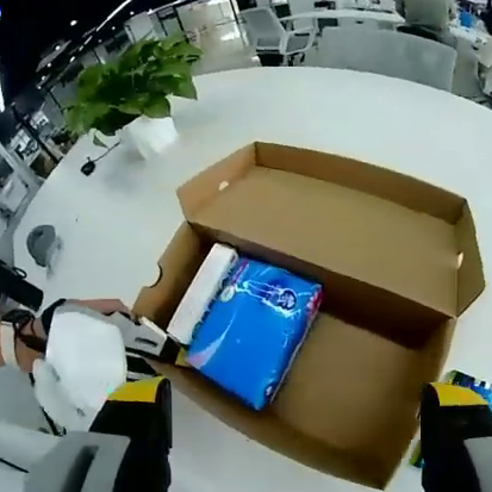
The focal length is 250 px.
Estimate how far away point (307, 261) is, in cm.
22.0
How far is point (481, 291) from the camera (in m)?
0.143
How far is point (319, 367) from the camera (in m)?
0.261
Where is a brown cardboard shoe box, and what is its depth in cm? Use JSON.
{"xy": [388, 243], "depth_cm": 23.6}
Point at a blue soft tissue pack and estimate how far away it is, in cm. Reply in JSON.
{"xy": [250, 334], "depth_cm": 23.0}
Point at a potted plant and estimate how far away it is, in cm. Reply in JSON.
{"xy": [123, 92], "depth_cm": 34.9}
